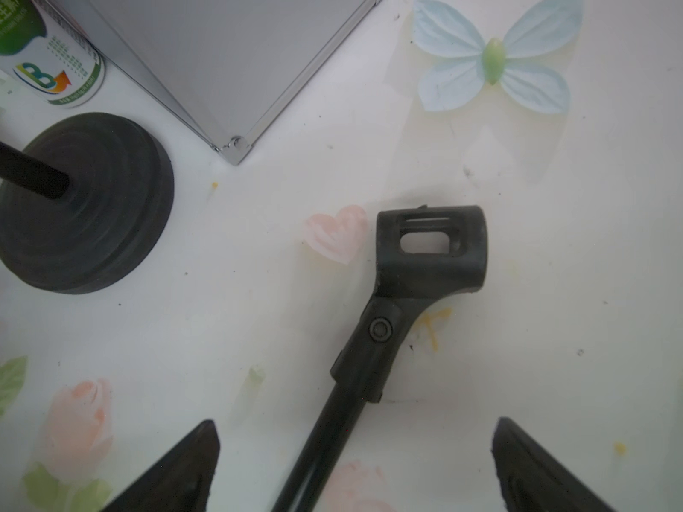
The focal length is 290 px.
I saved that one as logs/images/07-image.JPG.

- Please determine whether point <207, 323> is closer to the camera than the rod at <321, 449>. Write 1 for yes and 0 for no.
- 0
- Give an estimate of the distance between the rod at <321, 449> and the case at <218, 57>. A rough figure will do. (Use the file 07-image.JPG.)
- 7 inches
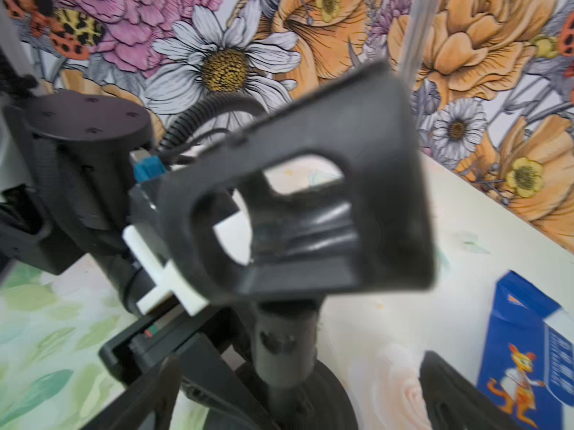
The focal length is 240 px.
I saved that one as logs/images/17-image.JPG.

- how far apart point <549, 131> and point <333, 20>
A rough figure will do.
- 17 inches
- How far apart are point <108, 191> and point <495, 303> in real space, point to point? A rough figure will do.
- 13 inches
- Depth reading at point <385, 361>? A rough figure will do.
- 8 inches
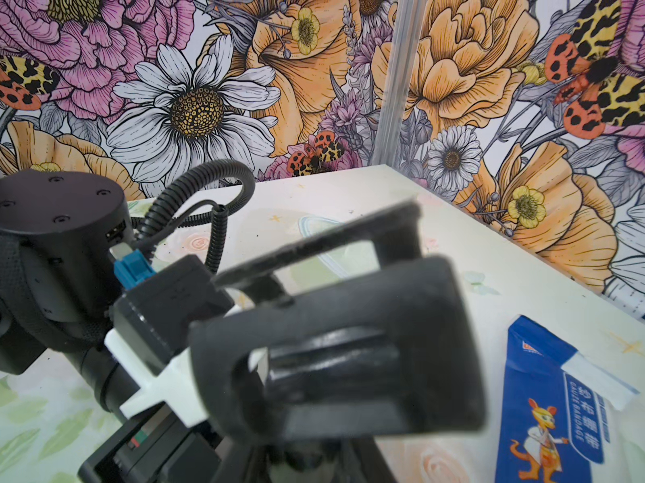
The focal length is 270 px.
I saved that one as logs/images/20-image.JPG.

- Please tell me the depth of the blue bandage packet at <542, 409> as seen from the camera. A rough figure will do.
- 8 inches
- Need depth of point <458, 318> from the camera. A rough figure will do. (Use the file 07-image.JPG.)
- 5 inches
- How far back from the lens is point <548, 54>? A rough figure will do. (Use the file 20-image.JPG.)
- 16 inches
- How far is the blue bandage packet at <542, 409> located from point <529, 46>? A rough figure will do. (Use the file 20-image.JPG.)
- 18 inches
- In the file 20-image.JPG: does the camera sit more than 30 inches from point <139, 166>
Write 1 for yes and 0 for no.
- 0
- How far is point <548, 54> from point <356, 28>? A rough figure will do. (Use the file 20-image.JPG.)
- 13 inches
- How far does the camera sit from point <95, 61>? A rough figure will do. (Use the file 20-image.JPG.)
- 16 inches
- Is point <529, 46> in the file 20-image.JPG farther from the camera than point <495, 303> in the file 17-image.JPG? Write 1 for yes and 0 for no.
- 1
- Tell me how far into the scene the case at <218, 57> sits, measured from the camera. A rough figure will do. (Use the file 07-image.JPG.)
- 6 inches
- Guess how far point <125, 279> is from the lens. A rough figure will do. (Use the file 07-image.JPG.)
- 7 inches
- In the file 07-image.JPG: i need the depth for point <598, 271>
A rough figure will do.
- 5 inches
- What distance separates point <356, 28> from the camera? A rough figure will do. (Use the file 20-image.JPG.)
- 23 inches
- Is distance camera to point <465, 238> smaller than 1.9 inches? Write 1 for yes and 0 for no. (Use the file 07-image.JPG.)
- 0
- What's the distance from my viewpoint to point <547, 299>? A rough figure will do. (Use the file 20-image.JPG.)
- 14 inches
